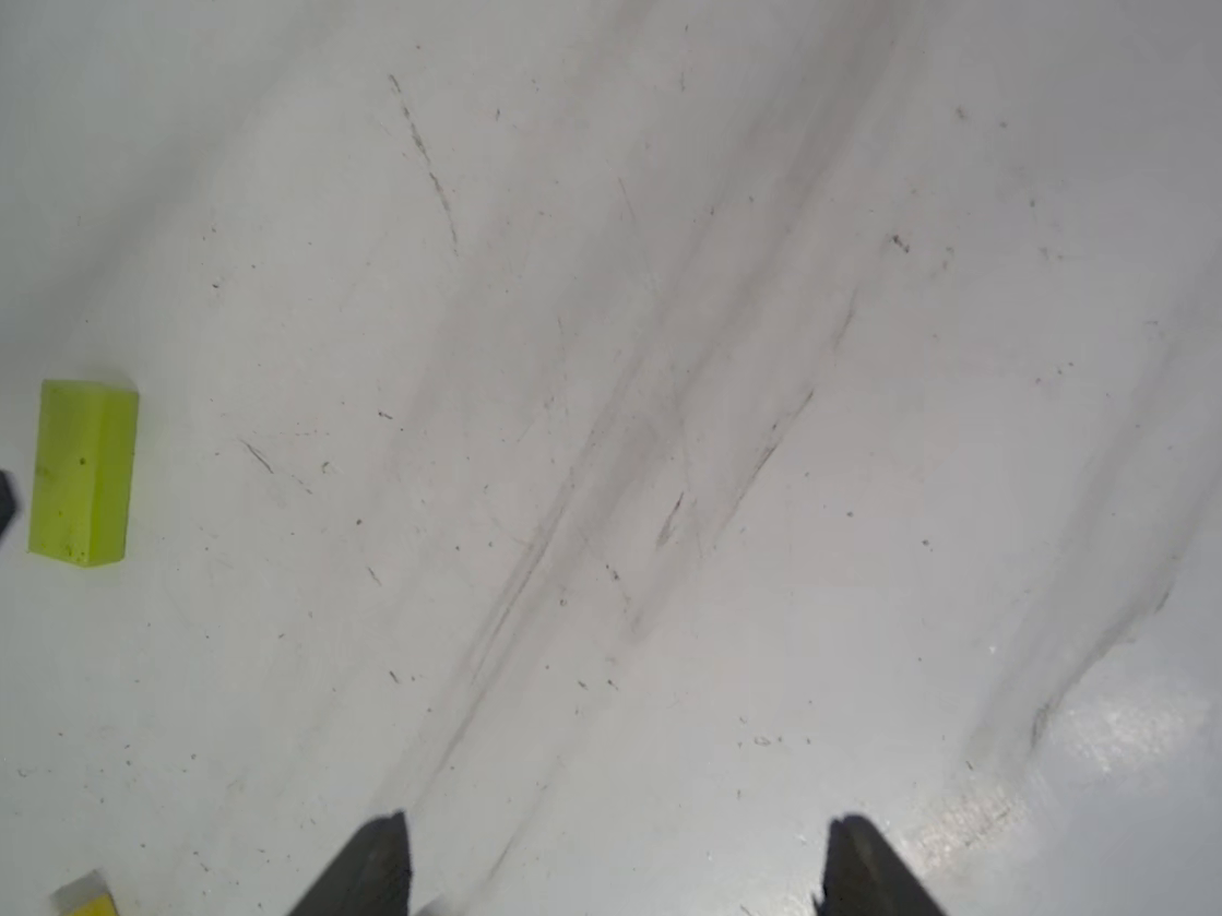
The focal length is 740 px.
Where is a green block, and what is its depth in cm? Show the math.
Pixel: (87, 414)
Endpoints: (74, 562), (91, 383)
Size in the image = √((91 - 74)² + (562 - 383)²) = 180 px
Physical size ≈ 5.9 cm
Depth = focal length × physical size / size in the image = 740 × 5.9 / 180 = 24.3 cm
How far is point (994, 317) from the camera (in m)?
0.190
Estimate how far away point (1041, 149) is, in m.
0.186
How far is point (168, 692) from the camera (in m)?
0.267
